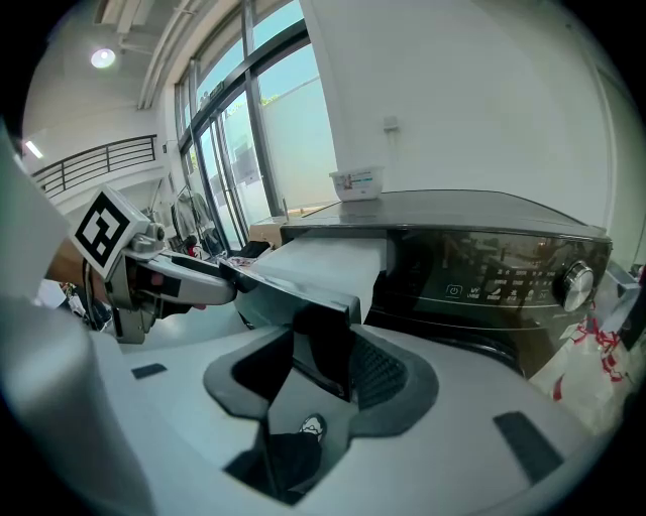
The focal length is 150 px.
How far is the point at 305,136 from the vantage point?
1.173 m

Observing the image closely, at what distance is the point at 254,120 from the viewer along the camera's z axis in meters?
1.281

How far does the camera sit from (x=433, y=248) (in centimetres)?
14.7

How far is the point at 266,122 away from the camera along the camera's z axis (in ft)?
4.182

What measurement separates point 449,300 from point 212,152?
3.013m

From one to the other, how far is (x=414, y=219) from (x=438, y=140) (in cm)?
89.2

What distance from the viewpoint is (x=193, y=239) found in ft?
7.739

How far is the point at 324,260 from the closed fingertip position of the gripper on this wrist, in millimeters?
71

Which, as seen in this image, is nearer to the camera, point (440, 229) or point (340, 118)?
point (440, 229)

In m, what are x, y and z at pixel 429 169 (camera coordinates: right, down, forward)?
(0.607, -0.472, 0.701)

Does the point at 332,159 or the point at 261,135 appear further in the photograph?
the point at 261,135

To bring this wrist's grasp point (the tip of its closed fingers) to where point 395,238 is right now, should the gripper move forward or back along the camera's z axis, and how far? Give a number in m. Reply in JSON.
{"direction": "forward", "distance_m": 0.063}

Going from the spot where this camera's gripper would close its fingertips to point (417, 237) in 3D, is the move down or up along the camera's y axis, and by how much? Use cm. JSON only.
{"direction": "up", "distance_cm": 7.0}

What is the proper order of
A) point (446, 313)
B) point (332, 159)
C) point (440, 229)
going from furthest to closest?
point (332, 159) → point (446, 313) → point (440, 229)

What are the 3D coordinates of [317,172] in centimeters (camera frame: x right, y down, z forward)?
(-5.0, -71.6, 127.4)

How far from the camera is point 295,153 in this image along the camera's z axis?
1.295 metres

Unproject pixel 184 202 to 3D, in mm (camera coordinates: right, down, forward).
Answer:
(-2311, -841, 1945)

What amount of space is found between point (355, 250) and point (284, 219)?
50.25 inches

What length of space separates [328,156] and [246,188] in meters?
1.247

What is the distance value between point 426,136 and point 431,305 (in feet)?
3.129

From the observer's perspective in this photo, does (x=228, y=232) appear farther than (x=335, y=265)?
Yes

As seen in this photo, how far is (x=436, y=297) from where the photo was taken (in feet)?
0.526

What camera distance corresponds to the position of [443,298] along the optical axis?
0.510ft

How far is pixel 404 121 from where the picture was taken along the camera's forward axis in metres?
0.640

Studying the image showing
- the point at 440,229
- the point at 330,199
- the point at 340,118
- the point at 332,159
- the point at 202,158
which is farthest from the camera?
the point at 202,158

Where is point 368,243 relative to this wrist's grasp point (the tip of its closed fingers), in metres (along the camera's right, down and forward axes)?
(0.070, -0.065, 0.096)

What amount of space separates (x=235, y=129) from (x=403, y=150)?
2036 mm
